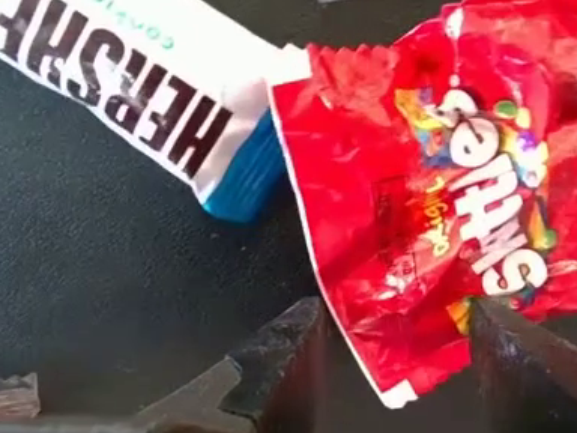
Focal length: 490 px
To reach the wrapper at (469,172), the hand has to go right.
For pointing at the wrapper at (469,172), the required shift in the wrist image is up.
